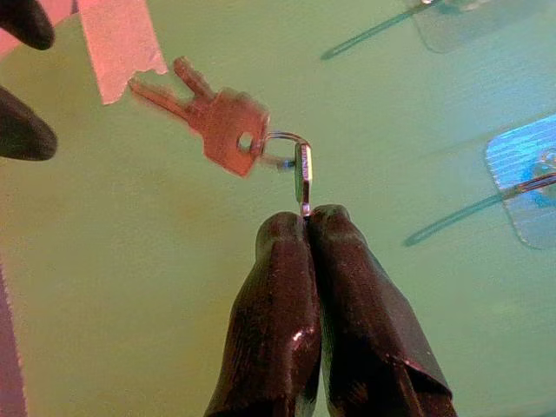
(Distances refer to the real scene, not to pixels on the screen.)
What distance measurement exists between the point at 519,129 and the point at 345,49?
93 millimetres

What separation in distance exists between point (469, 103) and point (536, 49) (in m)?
0.038

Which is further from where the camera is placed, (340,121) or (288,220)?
(340,121)

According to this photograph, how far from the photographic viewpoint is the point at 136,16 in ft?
0.735

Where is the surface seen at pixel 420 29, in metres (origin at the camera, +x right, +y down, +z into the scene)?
(0.073, -0.089, 0.179)

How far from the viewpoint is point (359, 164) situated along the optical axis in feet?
0.589

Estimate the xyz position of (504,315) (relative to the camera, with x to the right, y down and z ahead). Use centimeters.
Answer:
(10.2, 5.0, 15.8)

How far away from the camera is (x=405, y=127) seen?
0.579ft

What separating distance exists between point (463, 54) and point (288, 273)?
16.4cm

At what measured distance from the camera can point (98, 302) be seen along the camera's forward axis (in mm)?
212

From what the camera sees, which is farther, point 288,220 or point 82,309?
point 82,309

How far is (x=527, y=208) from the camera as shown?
0.525 feet

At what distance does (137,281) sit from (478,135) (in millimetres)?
197

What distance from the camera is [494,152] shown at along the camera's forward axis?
16.5 centimetres

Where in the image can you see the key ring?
(297, 159)

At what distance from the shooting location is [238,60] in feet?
0.662

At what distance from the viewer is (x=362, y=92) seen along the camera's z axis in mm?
183

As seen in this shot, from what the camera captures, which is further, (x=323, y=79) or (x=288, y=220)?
(x=323, y=79)
